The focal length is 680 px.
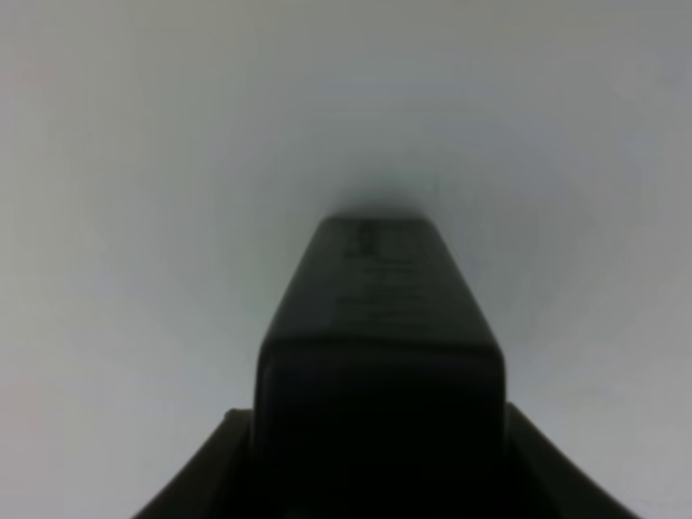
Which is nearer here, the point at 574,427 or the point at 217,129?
the point at 217,129

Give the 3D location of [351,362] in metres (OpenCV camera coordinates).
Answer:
(0.001, 0.013, 0.086)

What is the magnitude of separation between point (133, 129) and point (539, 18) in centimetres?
10.9

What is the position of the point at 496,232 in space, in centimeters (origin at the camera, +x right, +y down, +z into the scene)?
(4.2, -0.8, 18.9)

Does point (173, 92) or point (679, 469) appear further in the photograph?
point (679, 469)

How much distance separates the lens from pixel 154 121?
18.0 centimetres

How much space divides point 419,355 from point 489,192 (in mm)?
109

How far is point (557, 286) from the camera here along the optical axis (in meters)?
0.192

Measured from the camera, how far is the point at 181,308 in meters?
0.192

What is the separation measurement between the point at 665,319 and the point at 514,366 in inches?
1.76

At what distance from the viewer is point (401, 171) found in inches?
7.25

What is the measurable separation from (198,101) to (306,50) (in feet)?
0.102

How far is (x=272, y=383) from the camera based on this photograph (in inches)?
3.40

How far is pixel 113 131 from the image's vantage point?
0.181m

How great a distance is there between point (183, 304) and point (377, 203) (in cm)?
6.2

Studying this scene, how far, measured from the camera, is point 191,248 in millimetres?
188

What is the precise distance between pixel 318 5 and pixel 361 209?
0.054 m

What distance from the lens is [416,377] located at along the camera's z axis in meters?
0.086

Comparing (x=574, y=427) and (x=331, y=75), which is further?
(x=574, y=427)

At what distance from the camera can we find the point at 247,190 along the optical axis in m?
0.185

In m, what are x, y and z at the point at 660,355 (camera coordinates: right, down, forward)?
(0.091, 0.028, 0.197)
